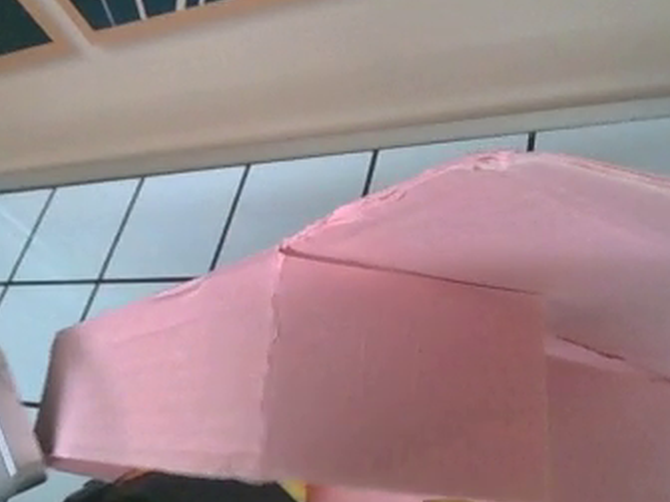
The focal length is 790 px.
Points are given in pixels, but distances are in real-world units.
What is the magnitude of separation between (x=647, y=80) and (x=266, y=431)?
0.421m

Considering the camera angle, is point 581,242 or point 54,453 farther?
point 54,453

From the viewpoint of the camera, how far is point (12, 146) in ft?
2.287

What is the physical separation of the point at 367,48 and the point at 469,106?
7.6cm

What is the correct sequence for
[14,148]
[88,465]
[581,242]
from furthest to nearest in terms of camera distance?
[14,148] > [88,465] > [581,242]

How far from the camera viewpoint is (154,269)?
0.548m

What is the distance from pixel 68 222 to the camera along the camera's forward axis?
62.3cm

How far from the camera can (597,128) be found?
466 mm

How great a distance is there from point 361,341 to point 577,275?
3.6 cm

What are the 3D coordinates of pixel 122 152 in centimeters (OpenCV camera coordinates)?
(-18.2, -8.5, 65.9)

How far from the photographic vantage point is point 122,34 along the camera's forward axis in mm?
545

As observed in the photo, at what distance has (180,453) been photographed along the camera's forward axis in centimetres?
14.3

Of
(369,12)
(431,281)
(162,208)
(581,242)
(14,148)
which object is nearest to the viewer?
(581,242)

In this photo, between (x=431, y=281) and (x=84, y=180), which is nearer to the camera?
(x=431, y=281)

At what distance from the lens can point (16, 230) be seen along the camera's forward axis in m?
0.647

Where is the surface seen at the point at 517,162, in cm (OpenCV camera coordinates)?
(2.1, -1.0, 9.6)

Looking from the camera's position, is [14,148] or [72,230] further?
[14,148]

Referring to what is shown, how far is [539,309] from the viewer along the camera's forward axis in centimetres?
14.1

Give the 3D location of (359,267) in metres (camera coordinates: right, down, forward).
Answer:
(0.004, 0.003, 0.132)

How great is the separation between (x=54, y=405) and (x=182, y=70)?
1.263ft

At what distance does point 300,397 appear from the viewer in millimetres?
122

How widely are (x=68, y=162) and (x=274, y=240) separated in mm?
282
